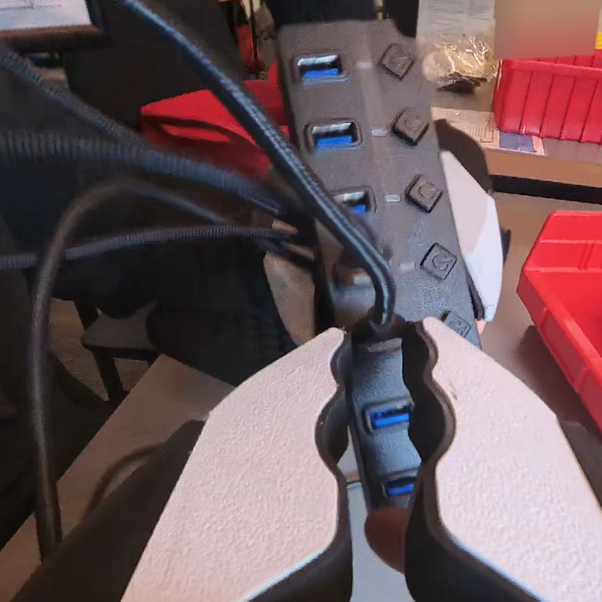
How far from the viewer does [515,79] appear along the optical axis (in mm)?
774

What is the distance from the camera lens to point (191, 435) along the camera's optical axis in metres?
0.093

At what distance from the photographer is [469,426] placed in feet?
0.285

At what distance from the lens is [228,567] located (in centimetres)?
6.7

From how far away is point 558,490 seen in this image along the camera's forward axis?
0.071 metres

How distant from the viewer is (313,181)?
0.385 ft

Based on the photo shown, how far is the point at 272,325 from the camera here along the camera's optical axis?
0.428 m

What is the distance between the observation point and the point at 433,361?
10.7 cm

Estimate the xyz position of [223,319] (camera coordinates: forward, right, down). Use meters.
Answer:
(0.440, -0.058, 0.020)

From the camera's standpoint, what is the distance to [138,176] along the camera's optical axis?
436 millimetres
